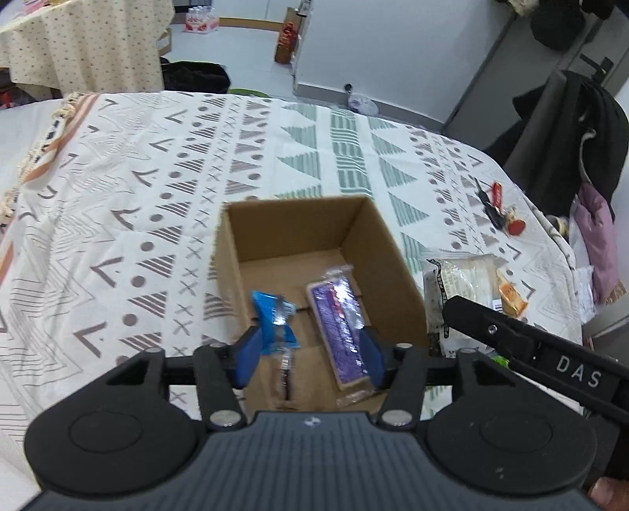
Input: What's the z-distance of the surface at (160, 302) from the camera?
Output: 0.286 metres
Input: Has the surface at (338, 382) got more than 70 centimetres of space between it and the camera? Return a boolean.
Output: False
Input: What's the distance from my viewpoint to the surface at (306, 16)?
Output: 1.189 metres
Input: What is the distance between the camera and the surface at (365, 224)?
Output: 0.315 metres
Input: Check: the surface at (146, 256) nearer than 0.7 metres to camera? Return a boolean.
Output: True
